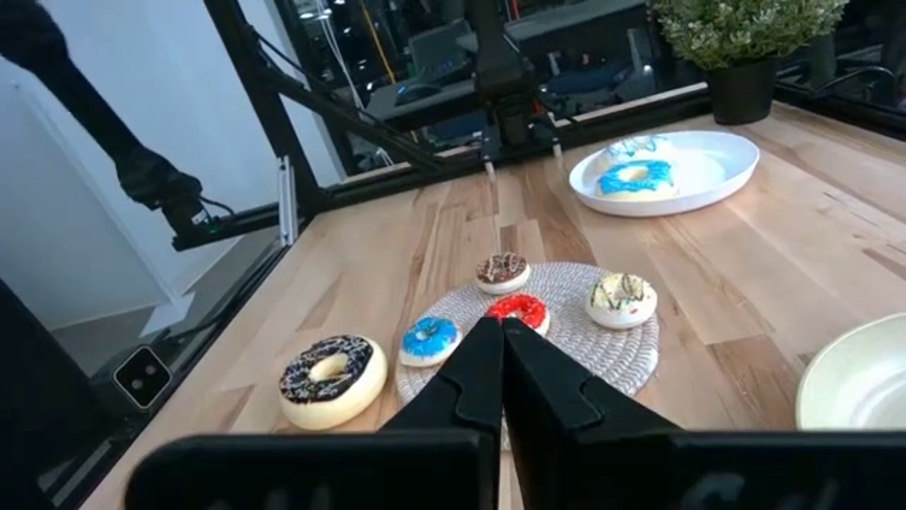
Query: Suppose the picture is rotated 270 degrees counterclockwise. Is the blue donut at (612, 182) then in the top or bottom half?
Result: Bottom
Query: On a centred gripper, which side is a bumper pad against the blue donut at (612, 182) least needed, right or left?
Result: Left
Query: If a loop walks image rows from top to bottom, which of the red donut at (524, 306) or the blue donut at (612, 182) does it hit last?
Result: The red donut
